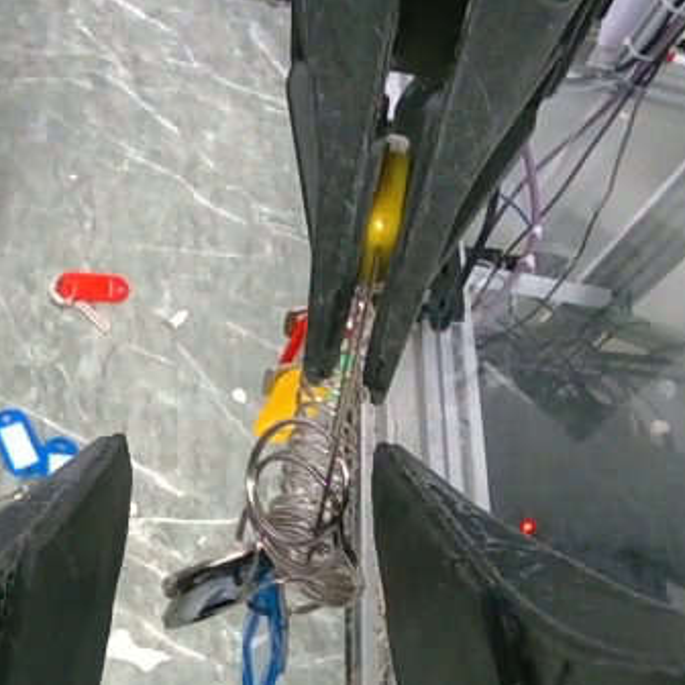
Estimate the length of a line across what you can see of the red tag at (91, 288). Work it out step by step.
True size ≈ 5.3 cm
Edges: (54, 288), (131, 288)
Size in pixels = 131 − 54 = 77 px
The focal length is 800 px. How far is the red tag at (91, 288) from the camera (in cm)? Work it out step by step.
Distance = focal length × true size ÷ size in pixels = 800 × 5.3 ÷ 77 = 55.1 cm
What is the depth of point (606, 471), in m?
0.569
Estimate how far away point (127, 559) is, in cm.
46.5
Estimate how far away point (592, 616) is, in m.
0.068
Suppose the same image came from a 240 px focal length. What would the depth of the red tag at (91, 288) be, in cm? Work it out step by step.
Distance = focal length × true size ÷ size in pixels = 240 × 5.3 ÷ 77 = 16.5 cm
